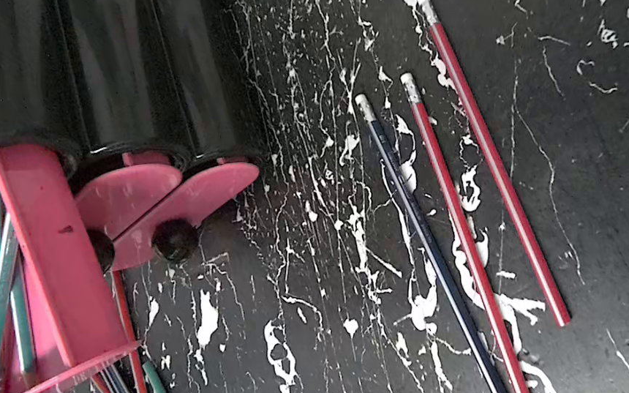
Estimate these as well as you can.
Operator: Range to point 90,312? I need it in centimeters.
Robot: 25.6
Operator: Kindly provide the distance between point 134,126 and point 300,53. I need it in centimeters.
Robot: 11.7
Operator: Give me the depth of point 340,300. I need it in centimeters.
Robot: 33.5
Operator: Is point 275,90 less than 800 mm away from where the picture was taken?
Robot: yes
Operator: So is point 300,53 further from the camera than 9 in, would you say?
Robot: yes
